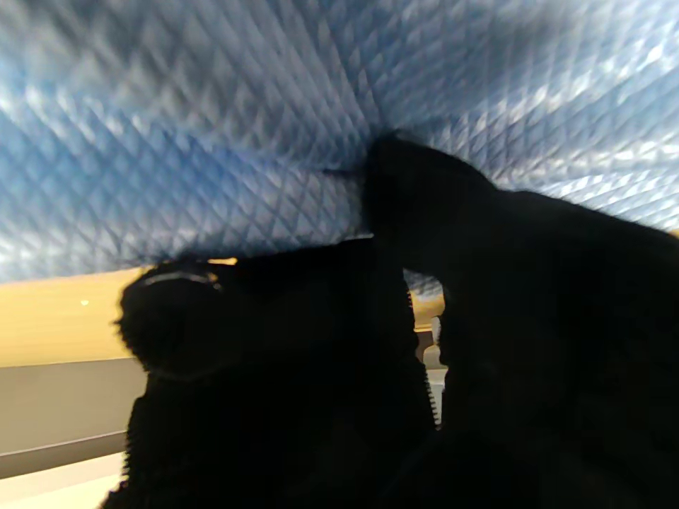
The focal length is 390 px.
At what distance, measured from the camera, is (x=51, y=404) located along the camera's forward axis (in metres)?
0.516

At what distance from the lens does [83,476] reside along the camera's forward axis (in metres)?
0.499

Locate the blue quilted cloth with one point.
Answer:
(185, 141)

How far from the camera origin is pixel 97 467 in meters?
0.508

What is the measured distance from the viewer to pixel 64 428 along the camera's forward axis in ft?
1.683

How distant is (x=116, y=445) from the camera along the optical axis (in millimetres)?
526

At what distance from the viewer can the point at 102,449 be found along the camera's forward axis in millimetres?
519

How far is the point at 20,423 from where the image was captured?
0.502 meters

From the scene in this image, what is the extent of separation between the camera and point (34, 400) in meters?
0.512
